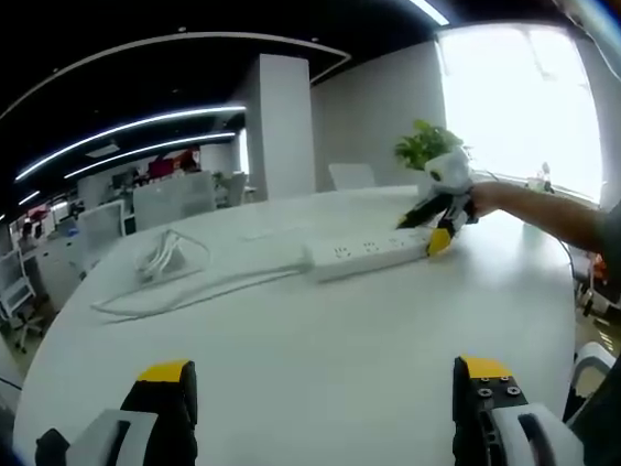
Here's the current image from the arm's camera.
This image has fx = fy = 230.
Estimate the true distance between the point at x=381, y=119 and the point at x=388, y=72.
Approximately 66.6 cm
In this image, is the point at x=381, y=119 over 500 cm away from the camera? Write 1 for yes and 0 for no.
0
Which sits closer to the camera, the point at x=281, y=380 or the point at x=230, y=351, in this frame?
The point at x=281, y=380
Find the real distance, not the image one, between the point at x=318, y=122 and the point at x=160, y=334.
Approximately 391.6 cm
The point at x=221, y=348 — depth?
Approximately 17.4 cm
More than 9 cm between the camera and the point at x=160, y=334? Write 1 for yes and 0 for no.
1
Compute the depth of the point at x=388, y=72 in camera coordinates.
Approximately 228.2 cm
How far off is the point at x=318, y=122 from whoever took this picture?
Approximately 357.8 cm
